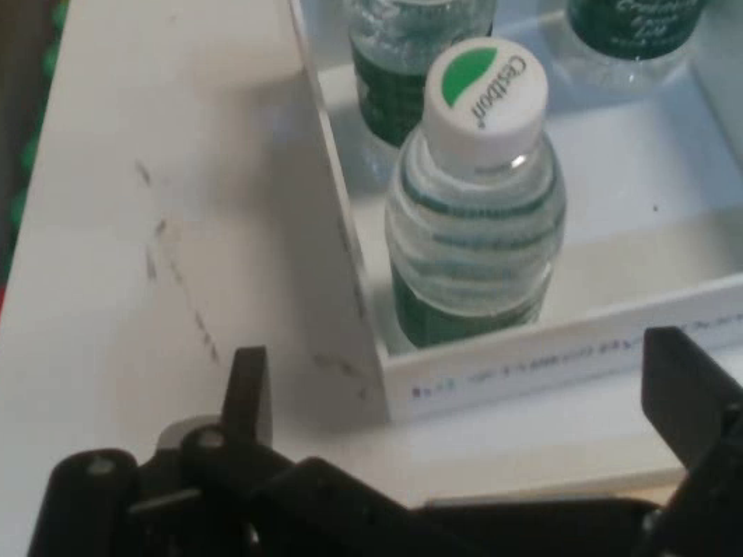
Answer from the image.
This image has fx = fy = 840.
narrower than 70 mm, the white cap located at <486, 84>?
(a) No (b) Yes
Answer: (b) Yes
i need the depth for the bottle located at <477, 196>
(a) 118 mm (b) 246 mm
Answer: (b) 246 mm
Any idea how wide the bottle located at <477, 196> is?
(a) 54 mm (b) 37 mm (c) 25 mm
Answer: (a) 54 mm
